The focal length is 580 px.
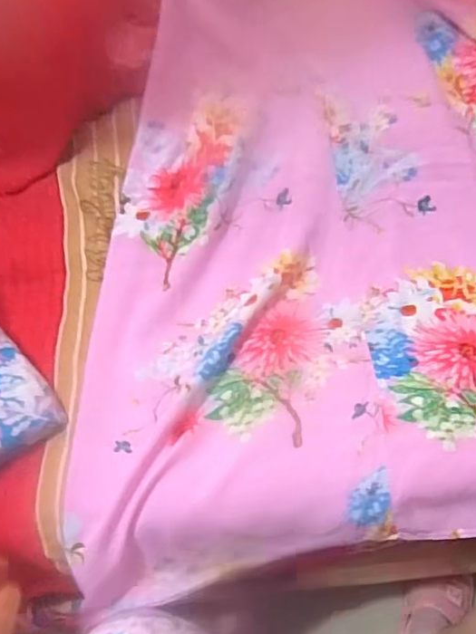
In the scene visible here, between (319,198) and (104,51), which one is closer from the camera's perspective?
(319,198)

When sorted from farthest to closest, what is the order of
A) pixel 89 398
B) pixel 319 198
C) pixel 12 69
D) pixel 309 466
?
1. pixel 12 69
2. pixel 319 198
3. pixel 89 398
4. pixel 309 466

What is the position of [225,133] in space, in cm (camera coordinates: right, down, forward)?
(-0.7, -18.4, 67.8)

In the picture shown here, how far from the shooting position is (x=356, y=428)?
51.4 cm

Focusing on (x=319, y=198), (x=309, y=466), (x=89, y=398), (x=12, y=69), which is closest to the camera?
(x=309, y=466)

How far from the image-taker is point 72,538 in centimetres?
51.9

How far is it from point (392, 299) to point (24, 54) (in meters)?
0.458

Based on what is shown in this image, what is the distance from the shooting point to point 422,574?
29.56 inches

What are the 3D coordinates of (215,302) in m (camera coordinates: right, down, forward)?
(-0.021, -0.011, 0.633)

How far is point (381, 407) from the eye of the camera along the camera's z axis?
52.0 cm

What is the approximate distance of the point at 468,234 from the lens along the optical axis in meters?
0.589

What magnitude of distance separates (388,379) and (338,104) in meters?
0.297

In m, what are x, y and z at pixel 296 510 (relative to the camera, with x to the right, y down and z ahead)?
(0.052, 0.175, 0.499)

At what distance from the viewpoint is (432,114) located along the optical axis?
2.045 ft

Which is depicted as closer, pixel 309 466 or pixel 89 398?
pixel 309 466

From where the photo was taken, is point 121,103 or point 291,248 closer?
point 291,248

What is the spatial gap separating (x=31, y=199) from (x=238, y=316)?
11.67 inches

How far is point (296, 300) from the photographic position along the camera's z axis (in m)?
0.618

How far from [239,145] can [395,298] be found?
235 millimetres

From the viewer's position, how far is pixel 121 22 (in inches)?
29.28

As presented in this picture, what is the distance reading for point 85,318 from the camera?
662 mm

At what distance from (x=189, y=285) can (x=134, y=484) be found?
8.68 inches

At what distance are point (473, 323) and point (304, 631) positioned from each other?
55.3cm
